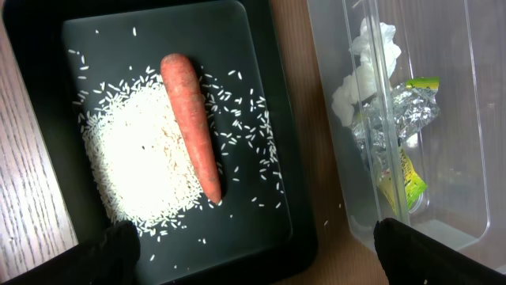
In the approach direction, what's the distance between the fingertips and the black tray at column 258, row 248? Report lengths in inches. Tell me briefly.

4.7 inches more.

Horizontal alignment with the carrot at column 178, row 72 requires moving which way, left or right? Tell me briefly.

Left, no doubt.

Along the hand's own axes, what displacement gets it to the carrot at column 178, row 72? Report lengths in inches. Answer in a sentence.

You'd move 2.5 inches to the left, 1.2 inches up and 5.9 inches forward.

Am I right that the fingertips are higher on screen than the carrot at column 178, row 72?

No.

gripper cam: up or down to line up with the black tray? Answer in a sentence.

Go down to aim at the black tray.

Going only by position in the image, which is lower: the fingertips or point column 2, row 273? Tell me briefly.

Point column 2, row 273 is lower in the image.

